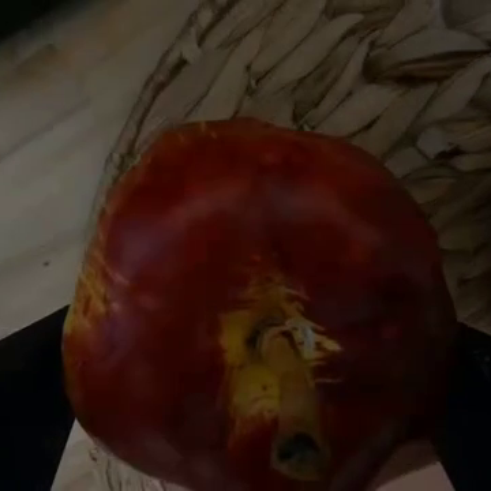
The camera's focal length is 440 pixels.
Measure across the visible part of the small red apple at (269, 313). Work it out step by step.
Real size ≈ 6.5 cm
Edge pixels: (80, 275), (451, 351)
Apparent size = √((451 - 80)² + (351 - 275)²) = 379 px
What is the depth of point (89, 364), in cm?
7.3
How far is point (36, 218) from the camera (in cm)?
16.8
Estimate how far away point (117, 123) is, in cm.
15.9
